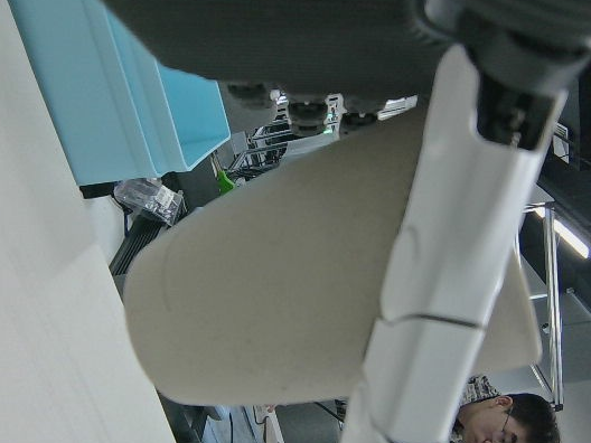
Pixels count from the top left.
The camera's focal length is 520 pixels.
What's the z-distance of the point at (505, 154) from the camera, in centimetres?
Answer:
7 cm
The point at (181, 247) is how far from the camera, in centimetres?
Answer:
13 cm
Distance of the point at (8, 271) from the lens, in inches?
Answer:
17 in
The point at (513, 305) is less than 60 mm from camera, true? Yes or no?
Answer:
no
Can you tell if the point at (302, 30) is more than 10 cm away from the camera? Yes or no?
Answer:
no
